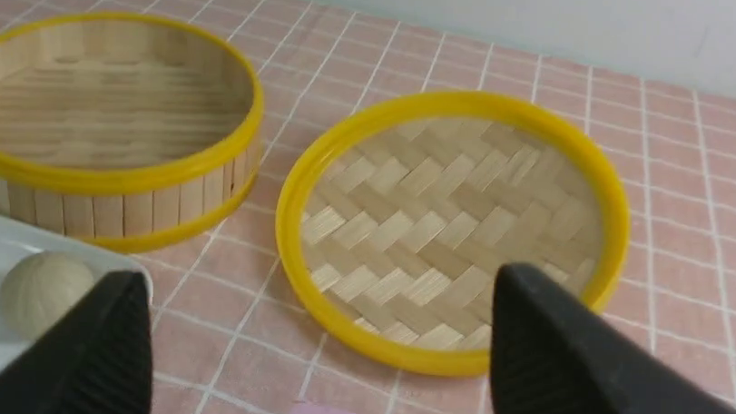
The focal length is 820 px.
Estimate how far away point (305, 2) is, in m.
0.878
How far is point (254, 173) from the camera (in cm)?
60.7
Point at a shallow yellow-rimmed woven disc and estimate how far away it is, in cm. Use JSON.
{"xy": [452, 185], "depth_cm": 58.2}
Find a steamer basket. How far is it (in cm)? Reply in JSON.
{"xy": [105, 103], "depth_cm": 64.9}
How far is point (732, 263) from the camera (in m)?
0.590
